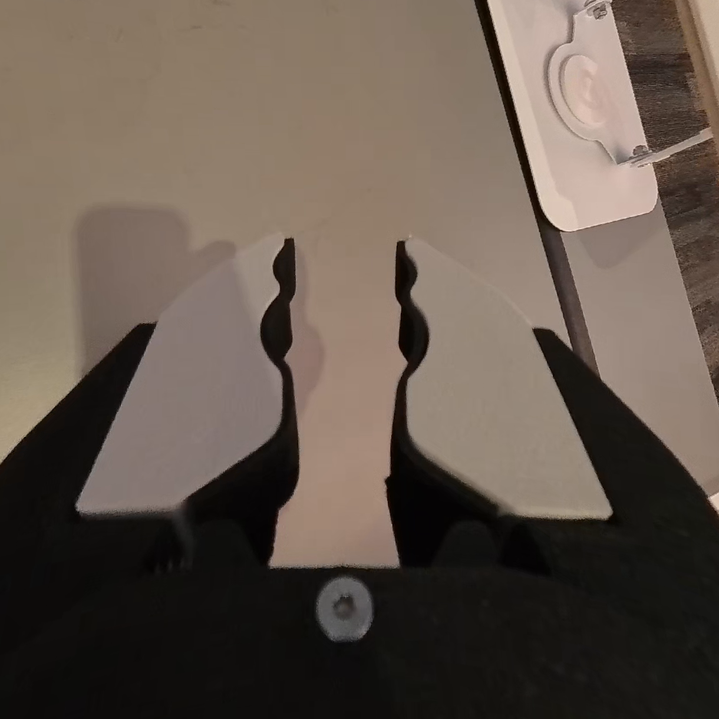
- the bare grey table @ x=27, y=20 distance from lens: 19 centimetres
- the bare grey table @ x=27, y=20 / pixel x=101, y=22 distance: 3 centimetres
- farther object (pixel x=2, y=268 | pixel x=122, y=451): pixel x=2, y=268
